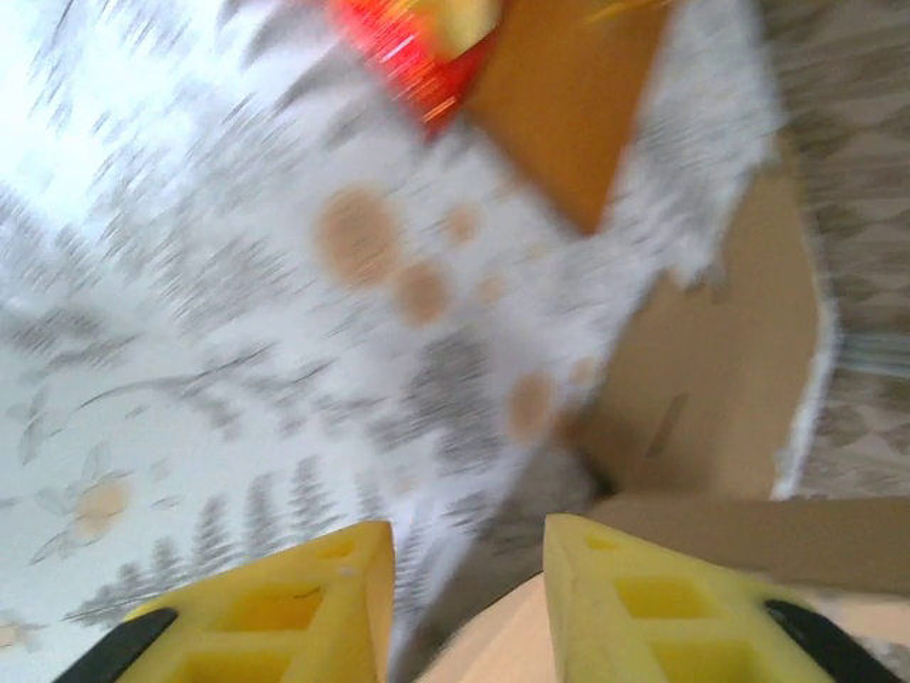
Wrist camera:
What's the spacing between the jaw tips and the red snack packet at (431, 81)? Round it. About 19 cm.
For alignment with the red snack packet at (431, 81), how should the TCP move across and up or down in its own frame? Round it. Left: 1 cm / up: 7 cm.
